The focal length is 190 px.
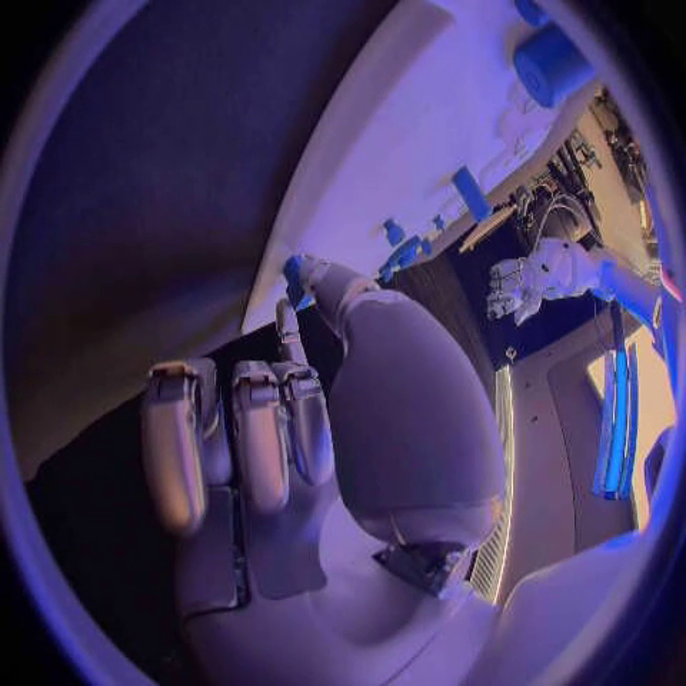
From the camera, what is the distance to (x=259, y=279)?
0.400 ft

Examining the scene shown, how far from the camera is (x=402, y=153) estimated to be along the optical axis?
2.75 inches

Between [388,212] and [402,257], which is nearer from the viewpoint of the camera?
[388,212]

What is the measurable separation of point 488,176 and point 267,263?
10.65 inches

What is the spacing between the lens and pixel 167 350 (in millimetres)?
112

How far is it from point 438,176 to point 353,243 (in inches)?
2.90

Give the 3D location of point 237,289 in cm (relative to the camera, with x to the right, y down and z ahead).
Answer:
(-7.0, -2.9, 12.0)

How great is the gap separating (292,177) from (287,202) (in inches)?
0.41

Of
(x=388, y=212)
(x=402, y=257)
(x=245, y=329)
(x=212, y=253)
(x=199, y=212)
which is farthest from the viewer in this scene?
(x=402, y=257)

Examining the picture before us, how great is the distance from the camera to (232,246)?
87 millimetres

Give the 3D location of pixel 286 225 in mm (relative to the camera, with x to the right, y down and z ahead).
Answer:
(-27, -48, 90)

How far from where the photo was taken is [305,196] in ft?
0.250

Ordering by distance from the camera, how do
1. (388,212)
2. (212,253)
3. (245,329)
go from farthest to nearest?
(245,329) > (388,212) > (212,253)

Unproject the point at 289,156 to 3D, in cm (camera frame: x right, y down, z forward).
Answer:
(-2.0, -6.2, 6.4)

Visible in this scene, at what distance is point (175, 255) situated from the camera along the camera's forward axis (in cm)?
6.3

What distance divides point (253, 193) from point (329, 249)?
0.056 meters

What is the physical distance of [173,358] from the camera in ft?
0.407

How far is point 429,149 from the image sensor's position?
0.074m

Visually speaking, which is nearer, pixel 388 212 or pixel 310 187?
pixel 310 187

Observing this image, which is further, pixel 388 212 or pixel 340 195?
pixel 388 212

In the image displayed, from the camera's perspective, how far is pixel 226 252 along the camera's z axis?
86 mm

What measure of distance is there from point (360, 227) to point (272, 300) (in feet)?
0.296

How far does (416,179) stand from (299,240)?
0.256ft
